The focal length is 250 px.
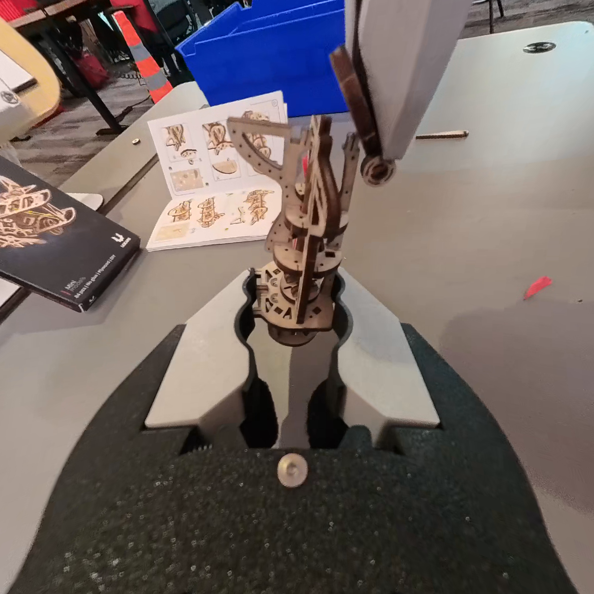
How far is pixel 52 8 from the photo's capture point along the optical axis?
5.144ft

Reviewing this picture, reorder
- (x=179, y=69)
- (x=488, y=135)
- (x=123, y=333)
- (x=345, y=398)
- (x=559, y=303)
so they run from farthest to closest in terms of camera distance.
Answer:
(x=179, y=69), (x=488, y=135), (x=123, y=333), (x=559, y=303), (x=345, y=398)

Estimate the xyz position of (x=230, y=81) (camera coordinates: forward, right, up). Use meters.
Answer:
(0.362, -0.096, 0.313)

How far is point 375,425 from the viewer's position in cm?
6.5

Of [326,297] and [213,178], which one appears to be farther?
[213,178]

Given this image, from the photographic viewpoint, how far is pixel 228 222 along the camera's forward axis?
0.270 meters

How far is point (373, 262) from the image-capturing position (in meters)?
0.212

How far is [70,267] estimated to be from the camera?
23.1 cm

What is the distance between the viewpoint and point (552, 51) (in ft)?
1.074

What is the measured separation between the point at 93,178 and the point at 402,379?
56.1cm

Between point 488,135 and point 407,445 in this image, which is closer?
point 407,445

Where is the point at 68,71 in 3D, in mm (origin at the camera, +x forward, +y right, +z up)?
(1940, -1781, 1752)

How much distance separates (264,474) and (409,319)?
158mm

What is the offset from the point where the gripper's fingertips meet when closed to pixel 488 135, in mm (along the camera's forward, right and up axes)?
(114, 205, 158)

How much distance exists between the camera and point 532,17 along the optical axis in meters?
1.801

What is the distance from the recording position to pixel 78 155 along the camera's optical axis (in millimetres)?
2264

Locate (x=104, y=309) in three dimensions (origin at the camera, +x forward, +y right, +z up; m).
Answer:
(0.251, -0.194, -0.012)

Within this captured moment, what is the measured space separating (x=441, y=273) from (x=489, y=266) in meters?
0.034

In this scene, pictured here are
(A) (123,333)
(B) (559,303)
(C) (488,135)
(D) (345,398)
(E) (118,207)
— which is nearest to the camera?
(D) (345,398)

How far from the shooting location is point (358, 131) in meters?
0.064

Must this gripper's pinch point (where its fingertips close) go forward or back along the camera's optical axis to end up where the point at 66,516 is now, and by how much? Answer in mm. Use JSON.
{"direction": "back", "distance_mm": 106}

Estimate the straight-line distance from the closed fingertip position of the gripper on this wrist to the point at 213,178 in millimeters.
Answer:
230

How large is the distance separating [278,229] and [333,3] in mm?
539

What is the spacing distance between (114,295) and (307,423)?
23.5 cm

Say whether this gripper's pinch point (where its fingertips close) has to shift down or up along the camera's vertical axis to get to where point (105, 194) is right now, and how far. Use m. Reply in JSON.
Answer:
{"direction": "up", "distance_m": 0.143}

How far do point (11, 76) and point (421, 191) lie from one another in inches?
17.24

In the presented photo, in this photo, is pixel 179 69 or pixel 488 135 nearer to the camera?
pixel 488 135
